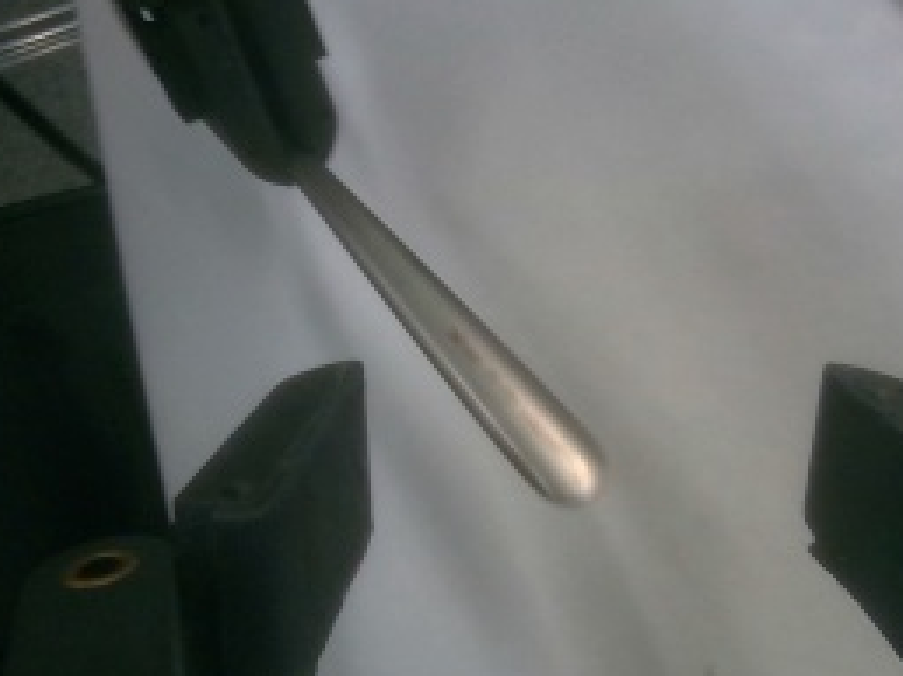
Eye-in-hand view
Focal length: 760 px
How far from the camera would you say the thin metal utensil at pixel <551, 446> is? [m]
0.128

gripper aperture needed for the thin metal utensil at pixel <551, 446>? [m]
0.011

